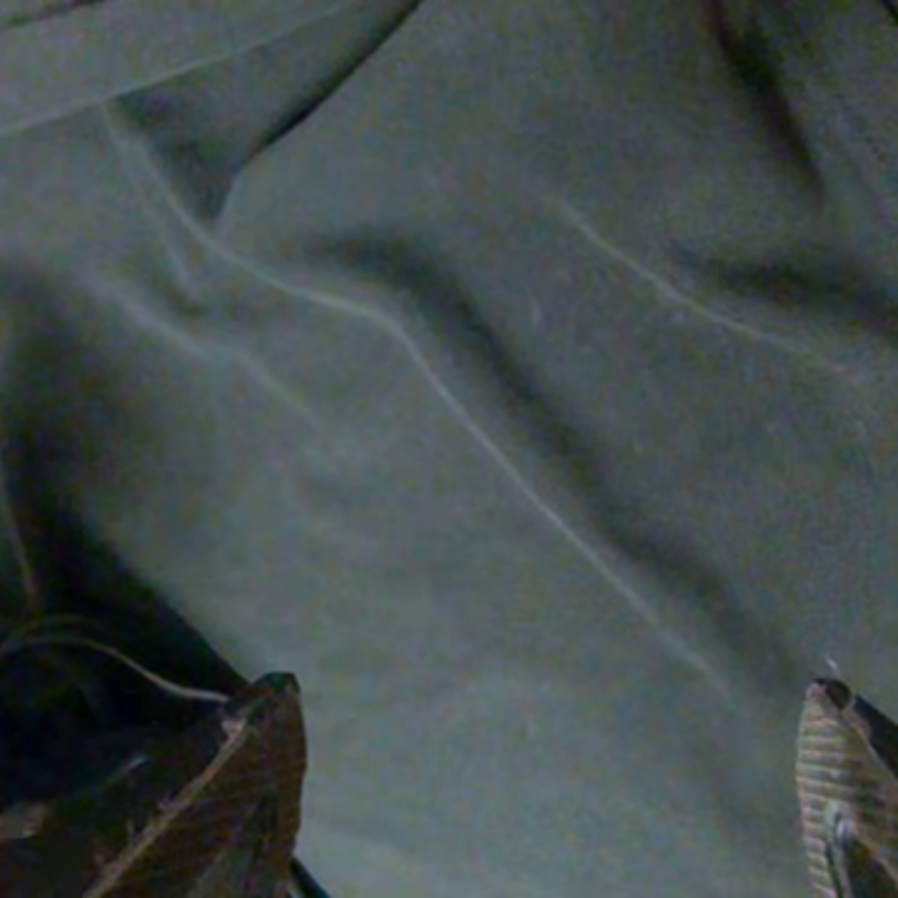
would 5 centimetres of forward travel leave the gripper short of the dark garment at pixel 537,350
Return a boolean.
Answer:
true
